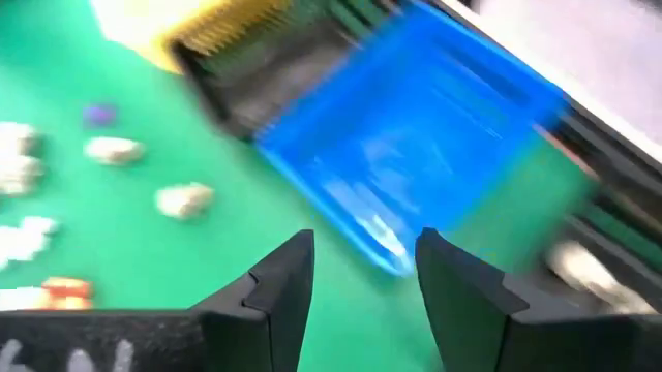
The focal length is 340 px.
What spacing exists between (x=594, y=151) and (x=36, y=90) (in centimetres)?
49.5

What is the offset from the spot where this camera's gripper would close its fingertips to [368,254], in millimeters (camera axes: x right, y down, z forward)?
(11, 25, 108)

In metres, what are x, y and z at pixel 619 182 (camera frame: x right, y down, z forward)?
(0.188, -0.003, 0.220)

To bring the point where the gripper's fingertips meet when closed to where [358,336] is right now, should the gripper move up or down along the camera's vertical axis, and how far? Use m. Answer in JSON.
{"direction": "down", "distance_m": 0.077}

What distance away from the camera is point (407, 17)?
0.232 meters

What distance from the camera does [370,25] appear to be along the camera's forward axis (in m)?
0.305

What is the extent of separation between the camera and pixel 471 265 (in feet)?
0.257

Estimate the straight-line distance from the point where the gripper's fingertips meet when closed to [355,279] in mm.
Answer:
125

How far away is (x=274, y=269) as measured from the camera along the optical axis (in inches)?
2.96

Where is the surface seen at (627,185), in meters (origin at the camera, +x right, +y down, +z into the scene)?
(0.191, -0.001, 0.217)

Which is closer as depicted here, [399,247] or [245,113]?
[399,247]

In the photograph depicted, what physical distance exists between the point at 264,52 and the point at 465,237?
23.8 cm

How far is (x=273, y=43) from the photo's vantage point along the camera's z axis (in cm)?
31.0

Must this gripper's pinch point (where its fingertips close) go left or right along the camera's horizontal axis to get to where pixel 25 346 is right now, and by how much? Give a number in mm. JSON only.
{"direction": "left", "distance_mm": 43}

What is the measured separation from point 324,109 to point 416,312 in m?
0.144

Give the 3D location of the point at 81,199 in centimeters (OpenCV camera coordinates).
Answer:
(-21.5, 1.1, 28.1)

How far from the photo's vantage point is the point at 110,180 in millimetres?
285

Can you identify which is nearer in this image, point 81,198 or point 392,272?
point 392,272

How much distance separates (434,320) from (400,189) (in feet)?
0.519

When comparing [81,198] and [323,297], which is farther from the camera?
[81,198]

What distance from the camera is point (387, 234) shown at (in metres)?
0.232

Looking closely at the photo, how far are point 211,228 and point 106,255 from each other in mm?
87

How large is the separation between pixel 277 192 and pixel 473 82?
0.563 feet

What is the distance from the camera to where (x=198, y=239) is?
0.837 feet

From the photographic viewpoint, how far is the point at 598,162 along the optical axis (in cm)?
22.8
